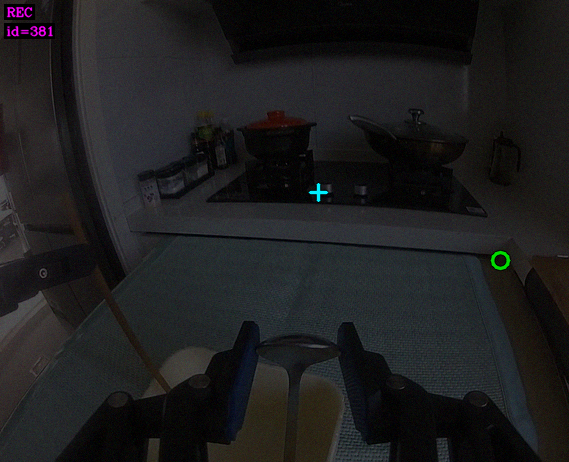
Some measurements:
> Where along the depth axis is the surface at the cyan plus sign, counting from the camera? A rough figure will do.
approx. 739 millimeters
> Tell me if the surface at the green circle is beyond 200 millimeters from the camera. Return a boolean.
true
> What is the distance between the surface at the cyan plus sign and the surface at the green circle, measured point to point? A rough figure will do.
approx. 493 millimeters
